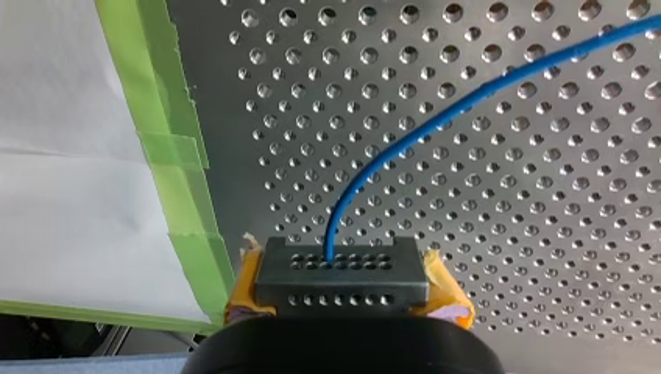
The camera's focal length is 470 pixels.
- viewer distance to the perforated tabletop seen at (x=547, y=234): 30.5 centimetres
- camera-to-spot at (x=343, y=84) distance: 25.7 centimetres
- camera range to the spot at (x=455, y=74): 24.3 centimetres
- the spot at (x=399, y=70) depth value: 24.7 centimetres
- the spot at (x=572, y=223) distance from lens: 29.6 centimetres
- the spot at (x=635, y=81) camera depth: 23.1 centimetres
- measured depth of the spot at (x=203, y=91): 27.4 centimetres
